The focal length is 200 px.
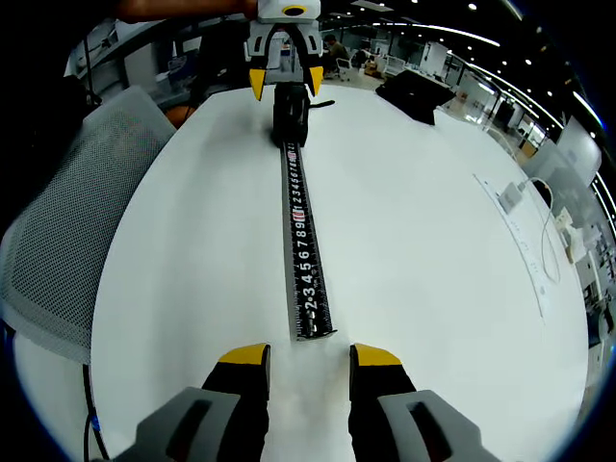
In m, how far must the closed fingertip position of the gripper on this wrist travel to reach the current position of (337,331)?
0.021

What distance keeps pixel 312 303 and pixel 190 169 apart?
0.767ft

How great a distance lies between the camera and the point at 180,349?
11.9 cm

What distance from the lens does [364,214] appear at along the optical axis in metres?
0.200

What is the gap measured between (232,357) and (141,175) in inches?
14.35

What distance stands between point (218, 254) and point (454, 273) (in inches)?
9.10

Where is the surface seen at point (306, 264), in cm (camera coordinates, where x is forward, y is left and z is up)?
(15.2, 0.3, -1.4)

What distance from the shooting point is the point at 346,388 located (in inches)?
4.62

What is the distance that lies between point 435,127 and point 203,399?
0.621 m

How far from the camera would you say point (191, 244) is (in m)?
0.167

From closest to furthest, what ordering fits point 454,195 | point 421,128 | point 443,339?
point 443,339 < point 454,195 < point 421,128

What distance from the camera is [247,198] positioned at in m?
0.200

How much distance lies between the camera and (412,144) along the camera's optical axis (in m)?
0.303

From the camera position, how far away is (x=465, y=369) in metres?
0.120

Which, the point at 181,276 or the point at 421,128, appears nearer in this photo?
the point at 181,276

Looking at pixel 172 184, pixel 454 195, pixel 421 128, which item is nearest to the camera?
pixel 172 184

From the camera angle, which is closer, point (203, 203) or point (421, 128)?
point (203, 203)

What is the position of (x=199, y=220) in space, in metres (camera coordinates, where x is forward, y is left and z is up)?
(0.182, 0.111, 0.025)

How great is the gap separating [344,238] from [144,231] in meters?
0.214

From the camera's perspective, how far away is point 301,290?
14.0 centimetres

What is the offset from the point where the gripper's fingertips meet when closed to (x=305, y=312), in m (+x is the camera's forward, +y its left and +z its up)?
(0.006, 0.007, 0.017)

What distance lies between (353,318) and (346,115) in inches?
14.70

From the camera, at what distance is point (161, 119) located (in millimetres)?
267

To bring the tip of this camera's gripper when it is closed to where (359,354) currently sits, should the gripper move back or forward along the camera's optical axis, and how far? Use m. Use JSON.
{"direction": "back", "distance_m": 0.032}

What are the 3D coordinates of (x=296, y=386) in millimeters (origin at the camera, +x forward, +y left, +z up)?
(117, 9, -97)

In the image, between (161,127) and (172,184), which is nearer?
(172,184)

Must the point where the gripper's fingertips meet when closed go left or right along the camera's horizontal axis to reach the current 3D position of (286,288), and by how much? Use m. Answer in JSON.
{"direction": "left", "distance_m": 0.023}
